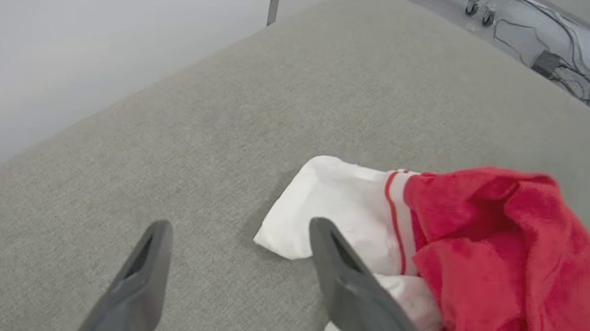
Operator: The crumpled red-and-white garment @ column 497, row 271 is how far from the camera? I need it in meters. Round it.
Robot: 0.18
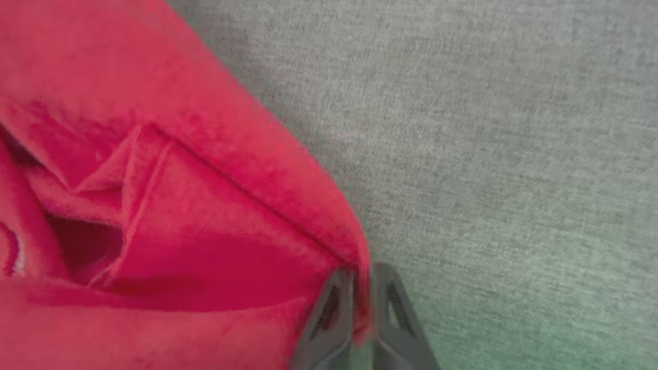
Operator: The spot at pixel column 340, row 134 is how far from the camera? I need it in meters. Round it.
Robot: 0.12
